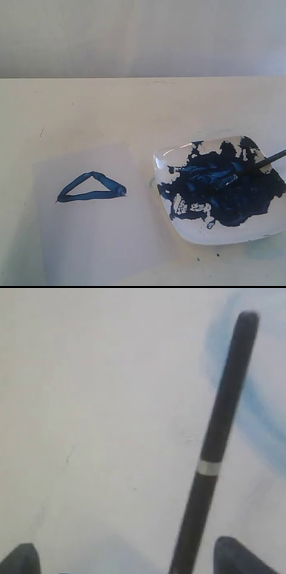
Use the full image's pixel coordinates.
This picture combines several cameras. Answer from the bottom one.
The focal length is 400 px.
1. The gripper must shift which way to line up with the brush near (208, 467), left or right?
Right.
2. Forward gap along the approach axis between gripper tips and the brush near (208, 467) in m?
0.082 metres.
